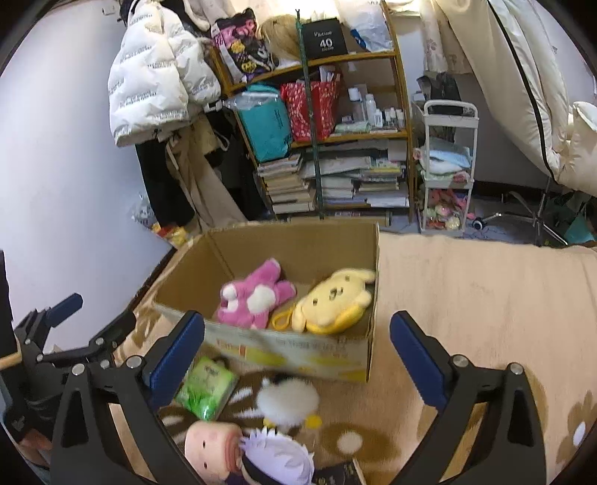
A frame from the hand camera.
Comparing how far the open brown cardboard box near 298,243 and the fluffy white plush near 287,402 are from the camera, the nearer is the fluffy white plush.
Comparing how far the beige patterned blanket near 466,291 and the point at 127,352 are from the camera, the nearer is the beige patterned blanket near 466,291.
Comparing how far the point at 211,140 and the point at 296,413 are from the camera, the nearer is the point at 296,413.
